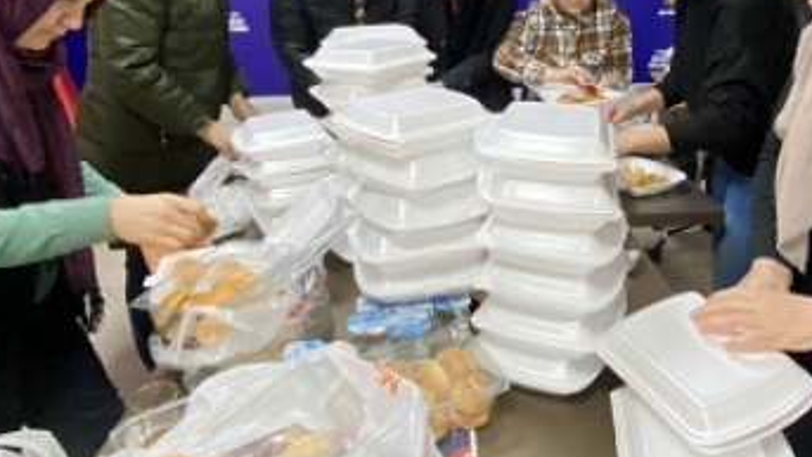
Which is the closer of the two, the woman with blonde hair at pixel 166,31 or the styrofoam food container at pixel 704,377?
styrofoam food container
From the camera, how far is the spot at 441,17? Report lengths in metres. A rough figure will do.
3.0
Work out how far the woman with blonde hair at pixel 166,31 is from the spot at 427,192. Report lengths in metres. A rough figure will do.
1.2
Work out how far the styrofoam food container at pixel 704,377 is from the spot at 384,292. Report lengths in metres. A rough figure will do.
0.5
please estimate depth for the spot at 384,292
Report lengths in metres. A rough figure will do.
1.5
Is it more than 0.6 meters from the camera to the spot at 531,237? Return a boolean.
True
